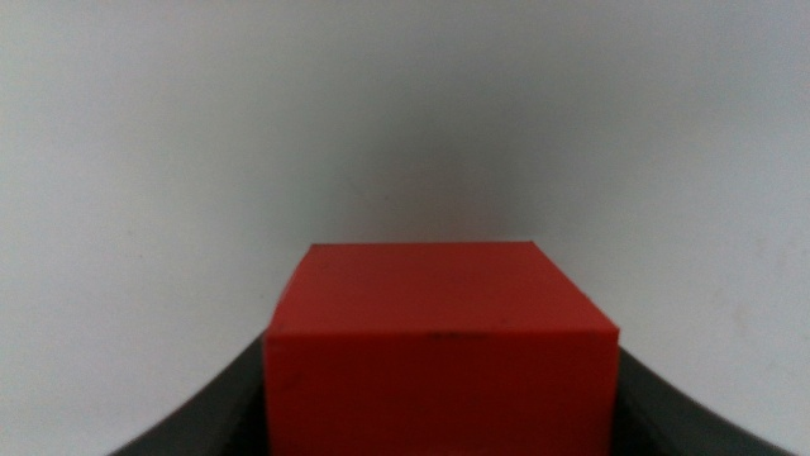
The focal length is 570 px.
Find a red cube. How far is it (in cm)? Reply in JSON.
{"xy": [442, 361], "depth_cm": 8.2}
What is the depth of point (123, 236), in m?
0.14
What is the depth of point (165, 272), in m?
0.14
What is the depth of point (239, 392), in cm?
9.1
